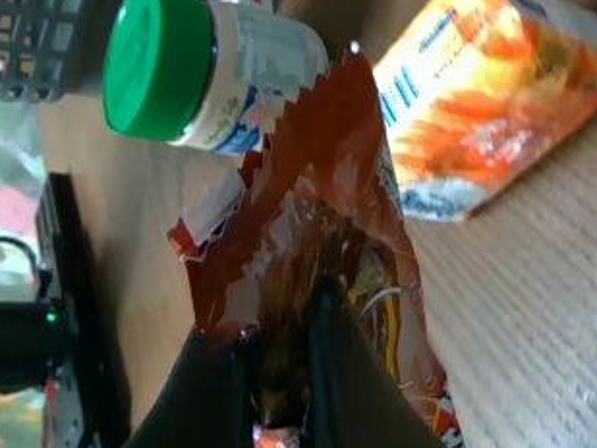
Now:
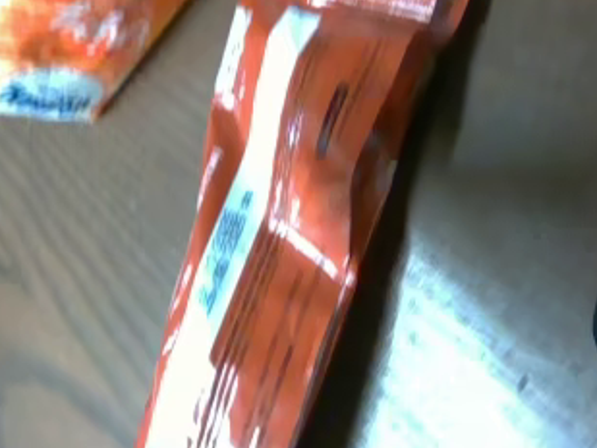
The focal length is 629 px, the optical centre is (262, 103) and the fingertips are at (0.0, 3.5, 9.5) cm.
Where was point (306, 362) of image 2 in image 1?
out of view
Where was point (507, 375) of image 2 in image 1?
out of view
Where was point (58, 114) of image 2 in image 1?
[437, 216]
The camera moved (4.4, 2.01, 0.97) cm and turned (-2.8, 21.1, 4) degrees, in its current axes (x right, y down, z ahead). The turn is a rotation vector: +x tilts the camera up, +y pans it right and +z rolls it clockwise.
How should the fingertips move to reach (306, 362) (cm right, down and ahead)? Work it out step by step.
Same point in image 1: out of view, so can't triangulate
Depth: about 13.0 cm
Right of the camera = (x - centre x) * depth / focal length = (306 - 262) * 13.0 / 629 = 0.9 cm
Down from the camera = (y - centre y) * depth / focal length = (362 - 103) * 13.0 / 629 = 5.4 cm
Offset = (right, down, depth) - fingertips = (0.9, 5.4, 13.0) - (0.0, 3.5, 9.5) = (0.9, 1.9, 3.5) cm
Between the fingers? no
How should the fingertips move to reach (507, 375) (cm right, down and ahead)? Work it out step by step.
Same point in image 1: out of view, so can't triangulate
Depth: about 12.0 cm
Right of the camera = (x - centre x) * depth / focal length = (507 - 262) * 12.0 / 629 = 4.7 cm
Down from the camera = (y - centre y) * depth / focal length = (375 - 103) * 12.0 / 629 = 5.2 cm
Offset = (right, down, depth) - fingertips = (4.7, 5.2, 12.0) - (0.0, 3.5, 9.5) = (4.7, 1.7, 2.5) cm
Between the fingers? no
